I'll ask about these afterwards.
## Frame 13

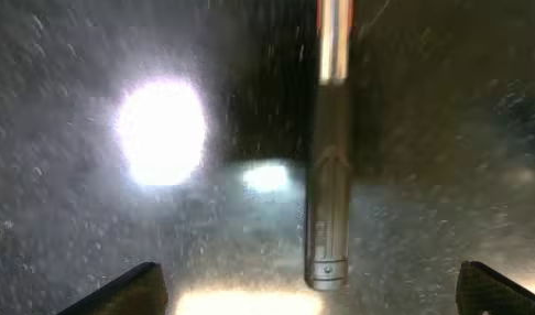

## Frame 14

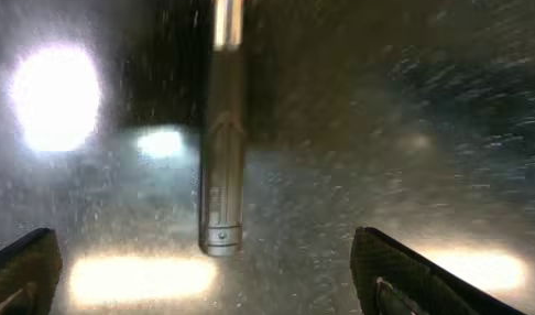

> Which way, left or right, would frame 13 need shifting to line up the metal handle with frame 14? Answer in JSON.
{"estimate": "left"}
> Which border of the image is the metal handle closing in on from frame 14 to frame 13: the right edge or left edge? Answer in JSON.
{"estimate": "right edge"}
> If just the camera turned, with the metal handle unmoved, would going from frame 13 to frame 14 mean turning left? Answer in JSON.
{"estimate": "no"}
